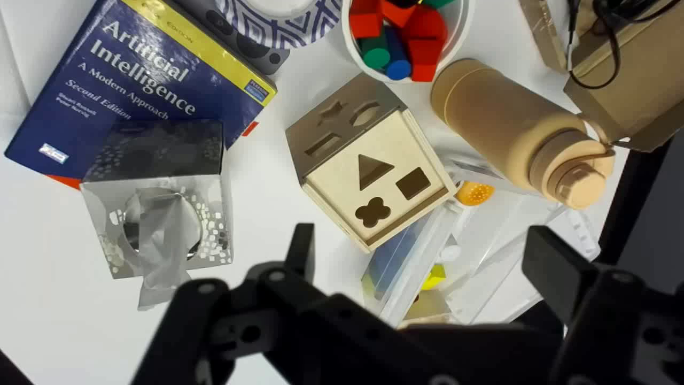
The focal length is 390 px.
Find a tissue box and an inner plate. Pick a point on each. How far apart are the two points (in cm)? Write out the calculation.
Tissue box: pixel (162, 155), depth ~ 36.9 cm
Inner plate: pixel (284, 30), depth ~ 44.4 cm
Difference in the image plane ~ 18.1 cm
Depth difference = 44.4 - 36.9 = 7.5 cm
Straight-line distance = sqrt(difference in the image plane**2 + depth difference**2) = sqrt(18.1**2 + 7.5**2) = 19.6 cm
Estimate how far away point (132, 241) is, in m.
0.36
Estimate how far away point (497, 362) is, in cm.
8.5
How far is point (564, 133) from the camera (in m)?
0.38
